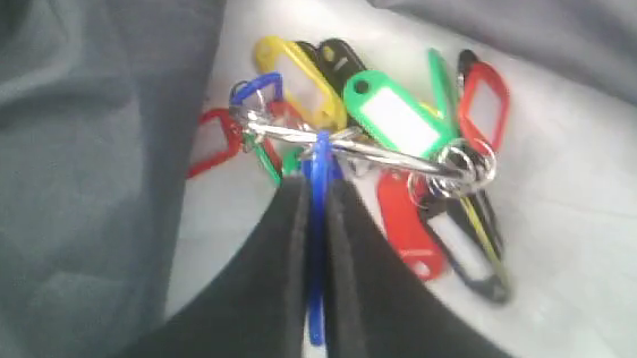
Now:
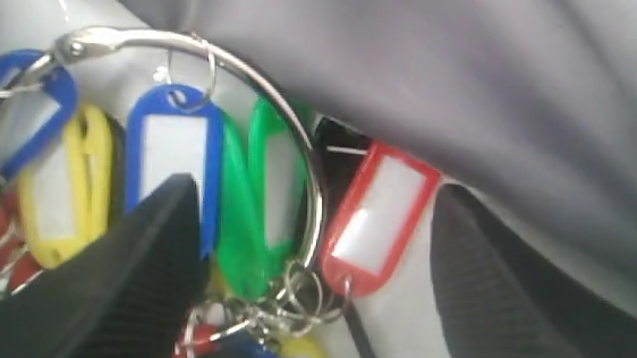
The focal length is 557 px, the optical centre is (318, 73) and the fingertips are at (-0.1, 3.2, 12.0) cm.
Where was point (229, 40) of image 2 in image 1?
[408, 1]
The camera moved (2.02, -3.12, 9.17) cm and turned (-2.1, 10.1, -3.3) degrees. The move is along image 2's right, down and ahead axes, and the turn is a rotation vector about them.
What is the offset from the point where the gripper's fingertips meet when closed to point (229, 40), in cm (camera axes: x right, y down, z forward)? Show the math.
Same point in image 1: (408, 1)
Lens distortion: small
With the camera's turn undone = (408, 1) rotated by (2.1, -10.1, 3.3) degrees = (314, -16)
Disparity in x = 314 - 229 = 85 px
Pixels from centre = 314 - 318 = -4 px
Depth = (focal length · move right - pixels from centre · move ahead) / disparity = (557 · 2.02 - (-4) · 9.17) / 85 = (1125.14 - (-36.68)) / 85 = 1161.82 / 85 = 13.7 cm
Right of the camera = (x - centre x) · depth / focal length = (229 - 318) · 13.7 / 557 = -2.2 cm
Down from the camera = (y - centre y) · depth / focal length = (40 - 73) · 13.7 / 557 = -0.8 cm
From the fingertips = (right, down, depth) - fingertips = (-2.2, -0.8, 13.7) - (-0.1, 3.2, 12.0) = (-2.1, -4.0, 1.7) cm
If I closed now, would that point be between the fingertips? no
